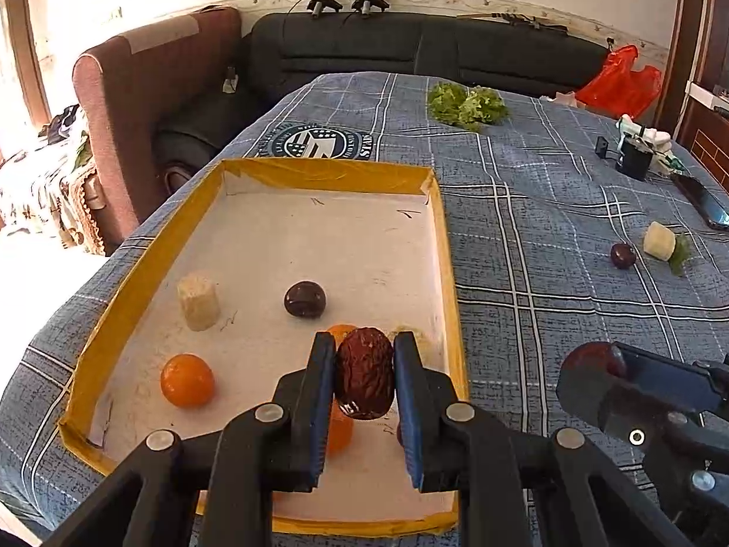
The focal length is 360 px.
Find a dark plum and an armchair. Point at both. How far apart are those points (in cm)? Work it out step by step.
Dark plum: pixel (304, 299), depth ≈ 24.3 cm
Armchair: pixel (149, 87), depth ≈ 108.7 cm
Gap in the image plane ≈ 100.0 cm
Depth gap = 108.7 − 24.3 = 84.4 cm
Straight-line distance = √(gap in the image plane² + depth gap²) = √(100.0² + 84.4²) = 130.9 cm
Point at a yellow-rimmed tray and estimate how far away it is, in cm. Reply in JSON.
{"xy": [319, 173], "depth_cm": 36.4}
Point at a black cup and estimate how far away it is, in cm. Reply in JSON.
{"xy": [634, 155], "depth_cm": 42.5}
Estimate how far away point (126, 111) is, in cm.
102.5
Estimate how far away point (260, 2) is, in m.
1.51
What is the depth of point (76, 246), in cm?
138.5
